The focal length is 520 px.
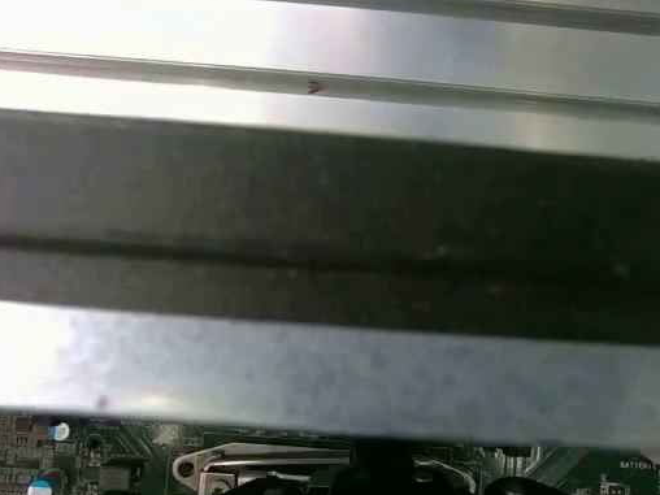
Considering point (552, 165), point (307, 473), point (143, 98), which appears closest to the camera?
point (552, 165)

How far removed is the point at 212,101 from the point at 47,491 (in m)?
0.15

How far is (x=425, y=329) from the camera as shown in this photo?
32 millimetres

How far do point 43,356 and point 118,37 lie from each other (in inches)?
8.50

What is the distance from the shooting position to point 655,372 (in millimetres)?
32

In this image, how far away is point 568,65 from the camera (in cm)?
21.4

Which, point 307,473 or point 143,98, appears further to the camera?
point 143,98

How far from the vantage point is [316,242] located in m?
0.03

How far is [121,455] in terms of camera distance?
0.18 metres

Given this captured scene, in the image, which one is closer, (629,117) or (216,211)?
(216,211)

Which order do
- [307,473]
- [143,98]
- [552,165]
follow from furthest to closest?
[143,98] > [307,473] > [552,165]

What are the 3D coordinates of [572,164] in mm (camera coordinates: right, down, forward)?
(15, -5, 32)

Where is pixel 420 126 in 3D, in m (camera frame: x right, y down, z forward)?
(0.038, -0.050, 0.213)

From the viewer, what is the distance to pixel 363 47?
0.21 m

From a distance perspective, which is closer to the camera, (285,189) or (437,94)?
(285,189)

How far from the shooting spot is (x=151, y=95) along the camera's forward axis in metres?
0.21

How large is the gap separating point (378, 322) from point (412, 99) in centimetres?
19.6

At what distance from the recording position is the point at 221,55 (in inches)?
8.42

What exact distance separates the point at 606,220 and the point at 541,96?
0.665 feet

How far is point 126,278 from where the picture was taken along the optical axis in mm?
33

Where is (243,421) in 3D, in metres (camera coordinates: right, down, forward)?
(-0.005, 0.011, 0.032)

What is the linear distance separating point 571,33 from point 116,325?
23.8 centimetres

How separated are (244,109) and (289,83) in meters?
0.02
